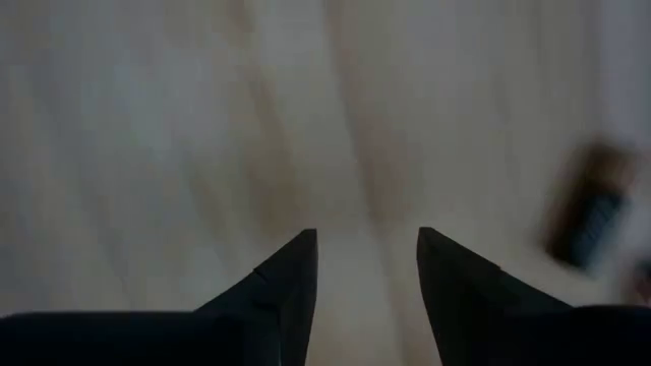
the point at [610, 132] depth (meters)	0.122
the point at [521, 138] depth from viewpoint (meters)	0.120
distance camera to the point at [529, 161] (meters)	0.122
the point at [108, 24]/the point at [185, 297] farther from lens	point at [185, 297]
depth of the point at [302, 124] (meters)	0.112
distance between the point at [529, 161] and the point at [108, 24] (meters)	0.149
